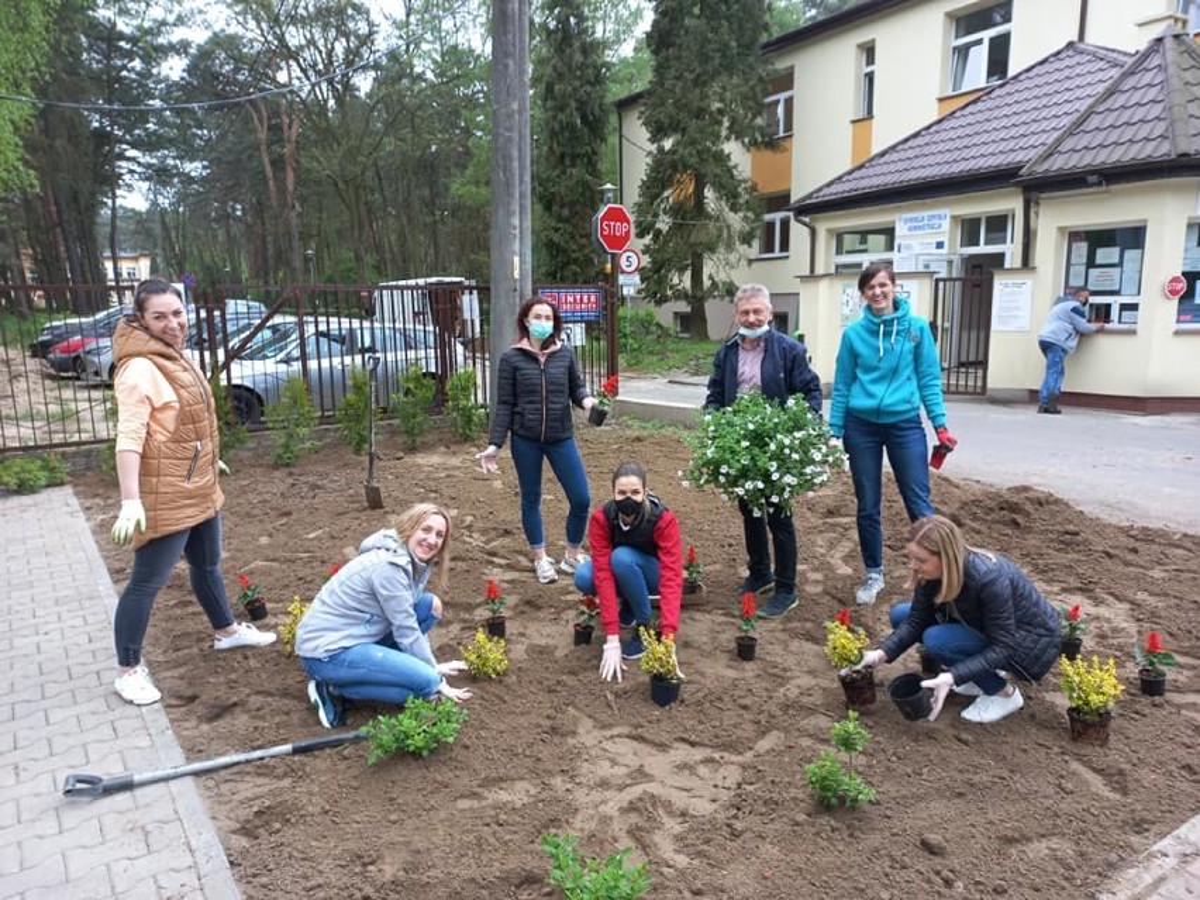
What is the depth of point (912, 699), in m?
3.27
